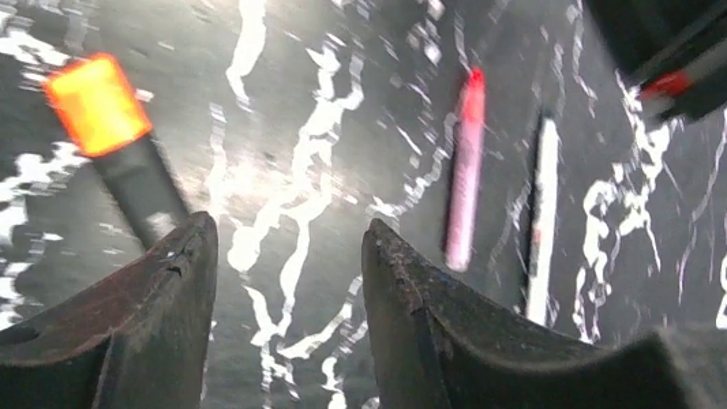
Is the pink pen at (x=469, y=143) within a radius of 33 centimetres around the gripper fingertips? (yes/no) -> Yes
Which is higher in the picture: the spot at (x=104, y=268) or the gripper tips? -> The gripper tips
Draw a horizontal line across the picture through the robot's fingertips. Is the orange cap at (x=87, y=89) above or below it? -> Above
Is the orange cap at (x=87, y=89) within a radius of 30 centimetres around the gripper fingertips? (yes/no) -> Yes
